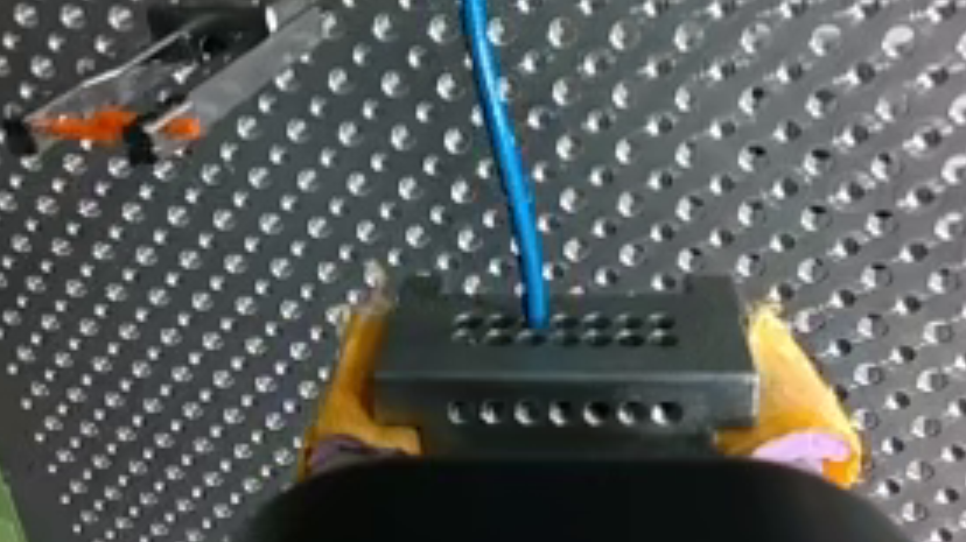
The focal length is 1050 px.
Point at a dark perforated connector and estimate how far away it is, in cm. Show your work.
Pixel: (565, 347)
Endpoints: (372, 367), (750, 367)
Span in the image = 750 - 372 = 378 px
Real span ~ 4.1 cm
Depth = focal length * real span / span in the image = 1050 * 4.1 / 378 = 11.4 cm
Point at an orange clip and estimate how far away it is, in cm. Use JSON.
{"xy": [96, 127], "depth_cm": 18.7}
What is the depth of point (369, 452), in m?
0.11
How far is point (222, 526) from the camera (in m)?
0.50
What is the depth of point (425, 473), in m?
0.08
